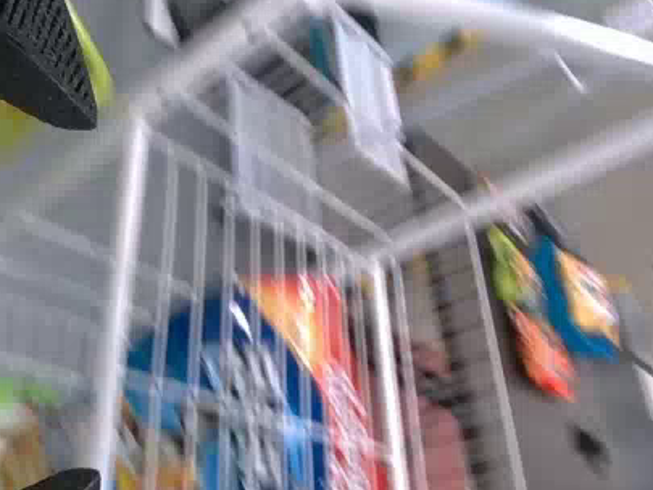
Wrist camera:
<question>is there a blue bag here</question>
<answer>Yes.</answer>
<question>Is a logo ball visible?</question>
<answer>No.</answer>
